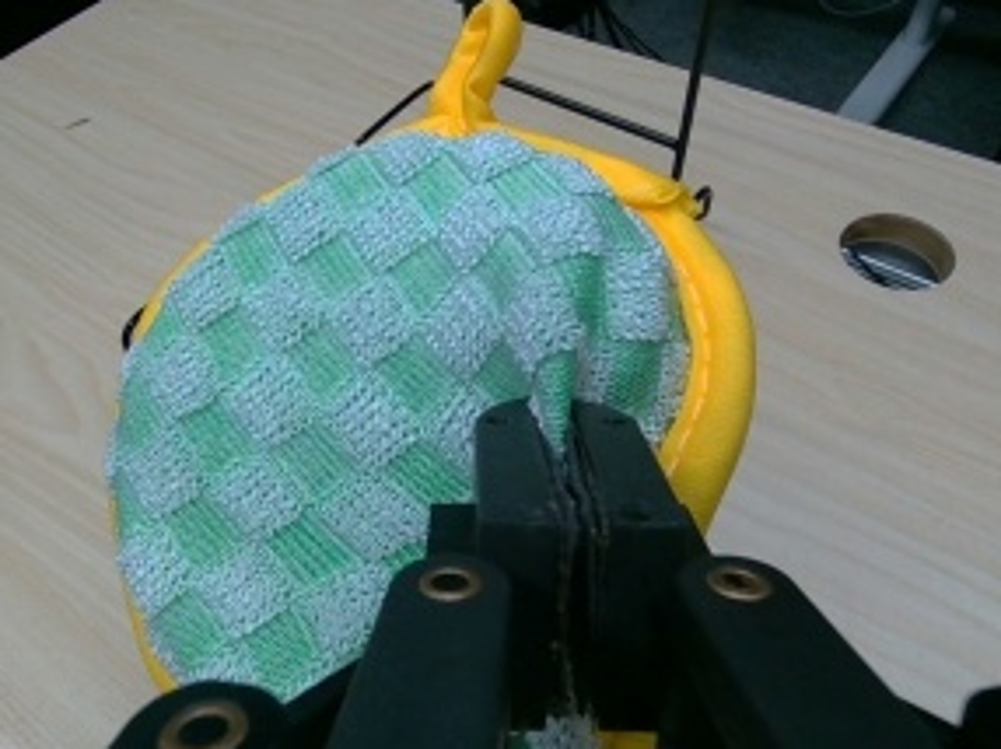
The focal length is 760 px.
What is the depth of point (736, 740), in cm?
5.8
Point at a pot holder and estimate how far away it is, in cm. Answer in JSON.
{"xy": [390, 432], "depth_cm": 11.4}
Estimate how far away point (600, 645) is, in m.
0.077
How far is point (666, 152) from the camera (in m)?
0.400
